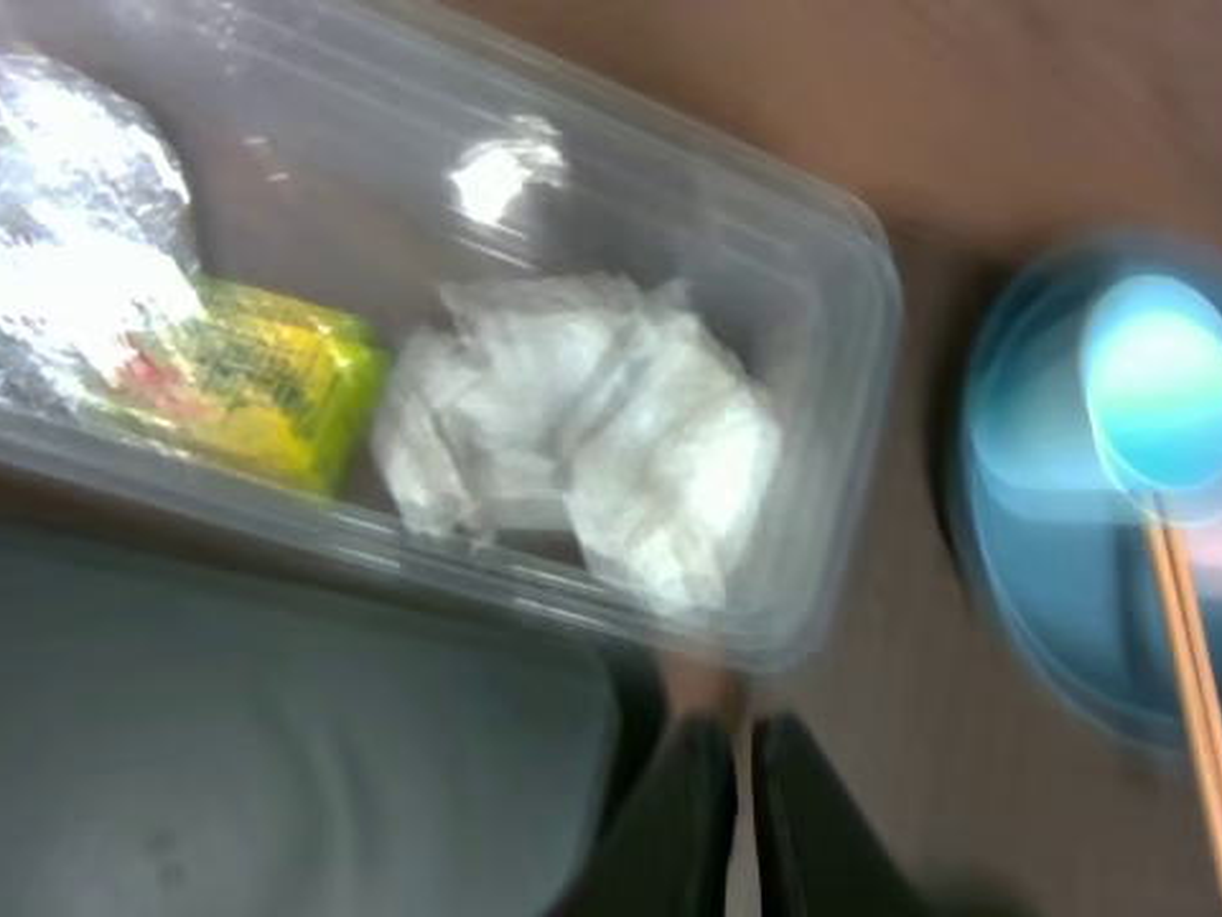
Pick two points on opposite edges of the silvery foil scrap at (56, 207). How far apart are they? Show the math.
Actual size ≈ 11.5 cm
Opposite edges: (56, 64), (56, 413)
Apparent size = 413 - 64 = 349 px
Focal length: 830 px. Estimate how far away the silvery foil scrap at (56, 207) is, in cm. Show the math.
Distance = focal length · actual size / apparent size = 830 · 11.5 / 349 = 27.3 cm
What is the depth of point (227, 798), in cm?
25.4
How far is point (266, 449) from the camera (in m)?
0.27
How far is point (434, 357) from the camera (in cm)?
26.8
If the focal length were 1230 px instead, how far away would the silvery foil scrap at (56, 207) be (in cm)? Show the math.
Distance = focal length · actual size / apparent size = 1230 · 11.5 / 349 = 40.5 cm
